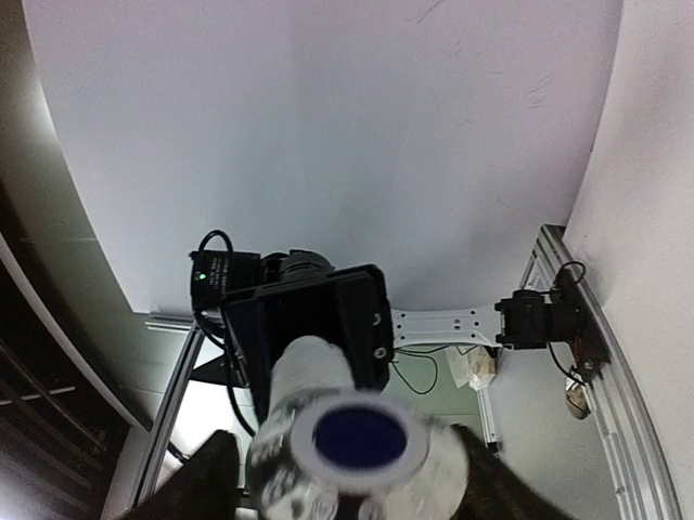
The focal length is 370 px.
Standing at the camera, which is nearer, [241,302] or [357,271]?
[241,302]

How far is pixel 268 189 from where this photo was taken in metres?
0.623

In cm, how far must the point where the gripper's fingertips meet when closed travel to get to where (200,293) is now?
21.6

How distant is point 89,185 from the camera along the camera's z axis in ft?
2.090

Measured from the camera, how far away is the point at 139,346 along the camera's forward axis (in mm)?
1569

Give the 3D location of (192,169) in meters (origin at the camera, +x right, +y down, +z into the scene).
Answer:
(-0.256, -0.159, 0.607)

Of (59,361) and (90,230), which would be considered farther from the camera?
(59,361)

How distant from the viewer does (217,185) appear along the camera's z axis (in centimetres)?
62.5

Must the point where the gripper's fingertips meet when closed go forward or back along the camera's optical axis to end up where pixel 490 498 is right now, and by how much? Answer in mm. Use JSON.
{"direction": "back", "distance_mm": 29}

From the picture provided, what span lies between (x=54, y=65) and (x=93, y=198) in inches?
11.38

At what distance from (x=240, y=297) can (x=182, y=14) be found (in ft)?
1.584

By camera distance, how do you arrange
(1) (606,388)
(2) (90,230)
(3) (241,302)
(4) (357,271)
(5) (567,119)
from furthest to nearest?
(2) (90,230) > (5) (567,119) > (1) (606,388) > (4) (357,271) > (3) (241,302)

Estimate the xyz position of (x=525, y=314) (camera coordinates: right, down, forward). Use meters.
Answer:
(0.267, 0.077, 0.488)

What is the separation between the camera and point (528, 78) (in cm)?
45.9

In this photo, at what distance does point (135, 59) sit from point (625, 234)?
0.783m

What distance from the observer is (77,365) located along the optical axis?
168.7 cm

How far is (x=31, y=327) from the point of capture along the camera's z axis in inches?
58.78

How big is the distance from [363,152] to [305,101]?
121mm

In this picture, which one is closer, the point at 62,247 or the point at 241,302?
the point at 241,302

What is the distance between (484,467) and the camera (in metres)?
0.071

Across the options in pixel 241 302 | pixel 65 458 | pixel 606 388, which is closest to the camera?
pixel 241 302

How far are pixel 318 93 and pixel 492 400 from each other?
843 millimetres

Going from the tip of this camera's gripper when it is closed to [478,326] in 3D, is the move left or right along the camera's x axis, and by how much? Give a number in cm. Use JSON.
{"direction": "right", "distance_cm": 19.8}

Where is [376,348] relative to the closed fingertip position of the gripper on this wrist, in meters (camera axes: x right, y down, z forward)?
(0.019, -0.002, 0.110)

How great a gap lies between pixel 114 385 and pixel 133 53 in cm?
207.9

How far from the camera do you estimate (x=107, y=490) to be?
1.774 meters

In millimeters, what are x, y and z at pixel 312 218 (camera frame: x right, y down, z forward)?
(-46, -75, 657)
